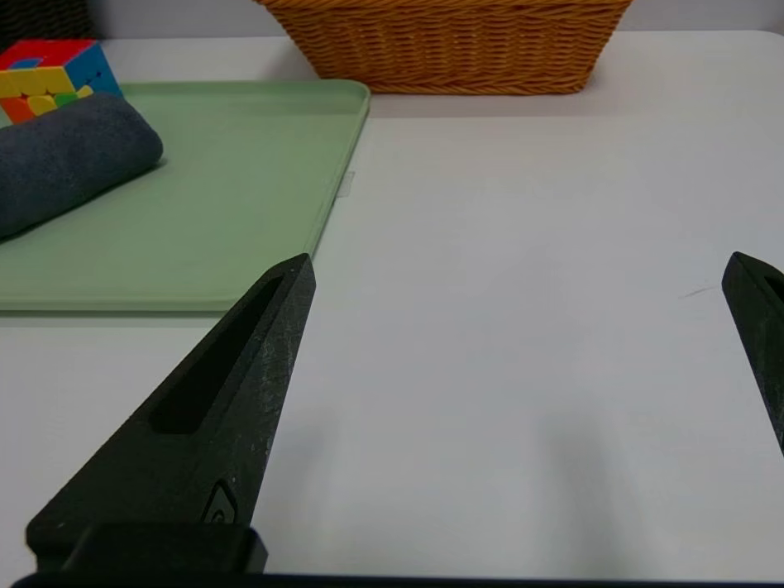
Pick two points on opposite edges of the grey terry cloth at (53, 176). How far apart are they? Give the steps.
True size ≈ 5.4 cm
Edge pixels: (28, 121), (68, 210)
Apparent size = √((68 − 28)² + (210 − 121)²) = 98 px
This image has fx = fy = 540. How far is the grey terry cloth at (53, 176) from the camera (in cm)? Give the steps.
Distance = focal length × true size ÷ apparent size = 540 × 5.4 ÷ 98 = 29.8 cm
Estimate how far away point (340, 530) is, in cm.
18.3
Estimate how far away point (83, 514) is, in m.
0.060
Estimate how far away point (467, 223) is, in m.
0.311
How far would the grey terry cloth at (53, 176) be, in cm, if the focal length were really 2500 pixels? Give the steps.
Distance = focal length × true size ÷ apparent size = 2500 × 5.4 ÷ 98 = 137.8 cm
